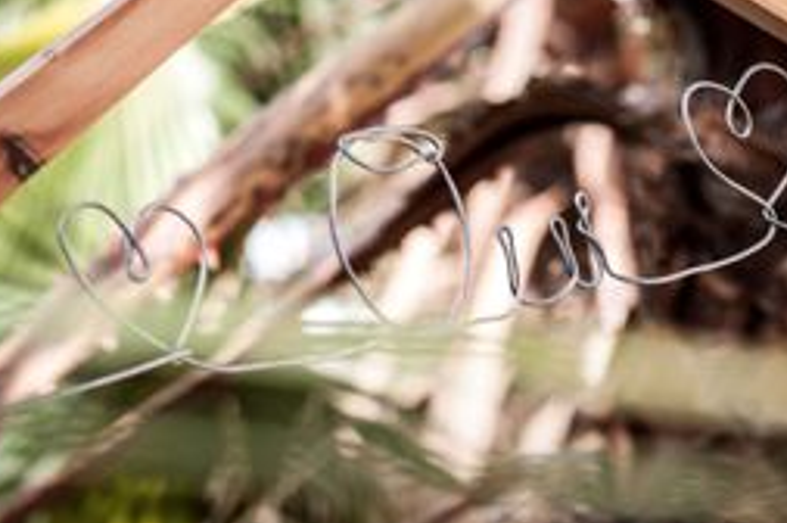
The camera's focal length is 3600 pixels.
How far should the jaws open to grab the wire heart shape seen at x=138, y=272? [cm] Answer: Around 4.1 cm
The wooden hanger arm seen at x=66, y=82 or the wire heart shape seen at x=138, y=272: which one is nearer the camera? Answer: The wooden hanger arm
